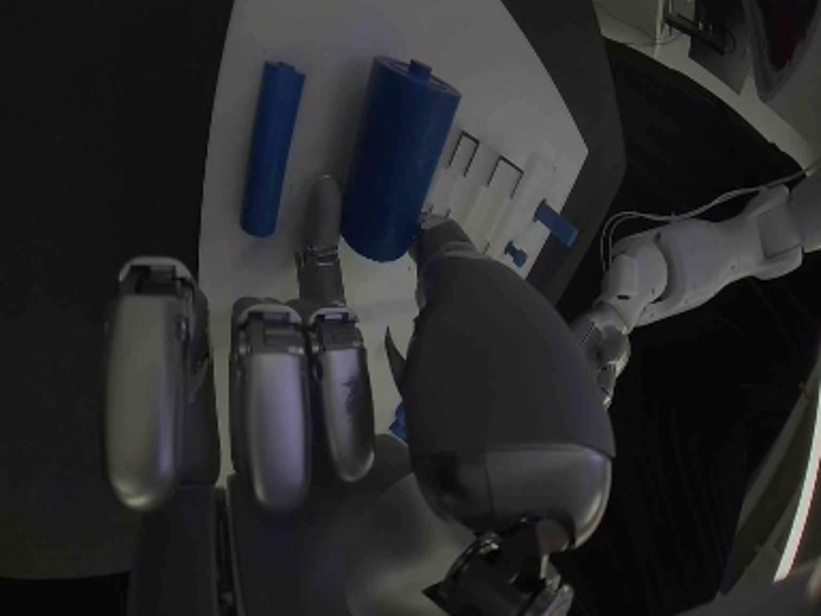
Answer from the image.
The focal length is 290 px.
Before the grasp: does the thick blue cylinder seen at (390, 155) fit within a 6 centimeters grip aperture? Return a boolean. true
